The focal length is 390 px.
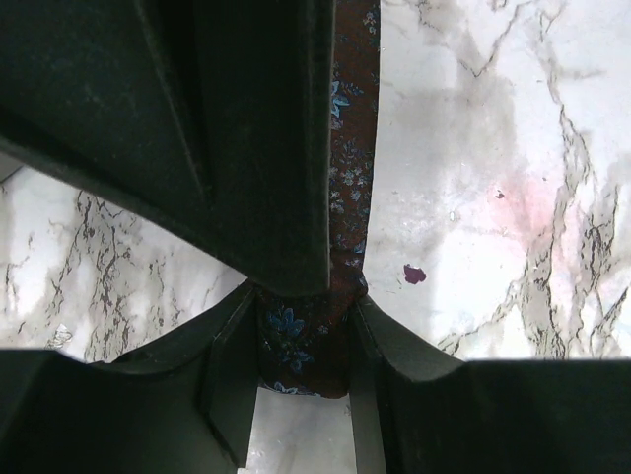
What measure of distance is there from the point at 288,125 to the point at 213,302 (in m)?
0.103

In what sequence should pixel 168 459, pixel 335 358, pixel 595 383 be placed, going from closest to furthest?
1. pixel 595 383
2. pixel 168 459
3. pixel 335 358

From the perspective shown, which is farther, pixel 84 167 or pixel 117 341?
pixel 117 341

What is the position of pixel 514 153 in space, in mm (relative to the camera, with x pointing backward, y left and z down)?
(-163, -83, -37)

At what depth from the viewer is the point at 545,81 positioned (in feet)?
0.543

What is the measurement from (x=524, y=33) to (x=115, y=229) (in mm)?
191

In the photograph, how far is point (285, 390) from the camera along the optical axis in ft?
0.433

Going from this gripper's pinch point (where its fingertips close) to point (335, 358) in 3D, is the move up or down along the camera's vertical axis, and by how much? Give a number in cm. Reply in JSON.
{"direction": "down", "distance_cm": 2.1}

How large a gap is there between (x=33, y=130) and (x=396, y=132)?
130mm

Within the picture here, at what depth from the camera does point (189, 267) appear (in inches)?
6.00

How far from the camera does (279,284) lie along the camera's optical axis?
9.0 cm

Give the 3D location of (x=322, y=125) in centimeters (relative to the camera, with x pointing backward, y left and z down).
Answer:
(-6.6, -0.1, -2.0)

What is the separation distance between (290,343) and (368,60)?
11.1cm

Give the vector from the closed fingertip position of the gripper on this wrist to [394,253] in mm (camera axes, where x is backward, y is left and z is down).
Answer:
(-8, -38, -14)

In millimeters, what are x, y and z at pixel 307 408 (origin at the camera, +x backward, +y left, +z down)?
(-152, 4, 66)

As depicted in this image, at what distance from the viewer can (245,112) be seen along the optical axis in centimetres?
6.5

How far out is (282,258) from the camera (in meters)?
0.086

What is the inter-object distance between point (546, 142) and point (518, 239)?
44 millimetres

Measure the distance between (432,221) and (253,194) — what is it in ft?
0.337

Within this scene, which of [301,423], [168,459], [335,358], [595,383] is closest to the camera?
[595,383]

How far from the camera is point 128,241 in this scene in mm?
152

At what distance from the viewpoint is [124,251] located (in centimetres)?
15.1

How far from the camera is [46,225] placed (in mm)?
150

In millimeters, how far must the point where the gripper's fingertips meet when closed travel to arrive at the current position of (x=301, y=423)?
53

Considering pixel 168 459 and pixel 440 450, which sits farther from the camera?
pixel 168 459

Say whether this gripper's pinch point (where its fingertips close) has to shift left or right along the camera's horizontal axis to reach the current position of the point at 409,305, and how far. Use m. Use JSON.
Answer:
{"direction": "right", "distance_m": 0.043}

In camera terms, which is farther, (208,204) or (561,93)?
(561,93)
